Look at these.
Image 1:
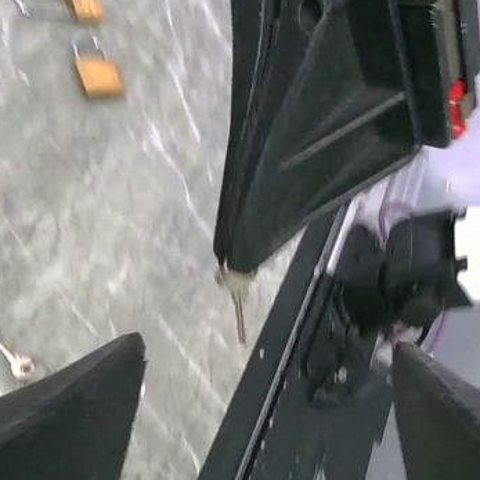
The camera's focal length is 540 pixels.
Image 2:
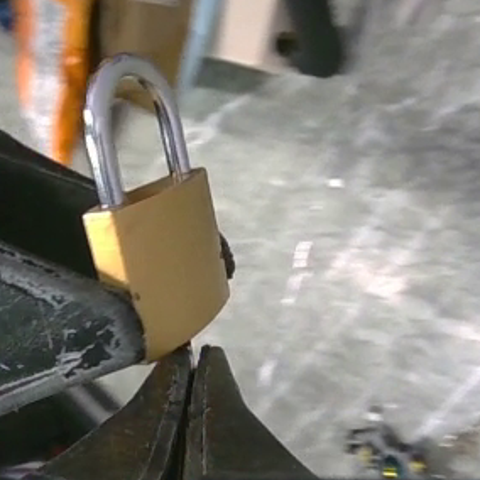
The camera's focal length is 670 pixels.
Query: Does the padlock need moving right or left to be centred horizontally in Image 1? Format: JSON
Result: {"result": "right"}
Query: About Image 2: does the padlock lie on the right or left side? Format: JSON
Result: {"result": "left"}
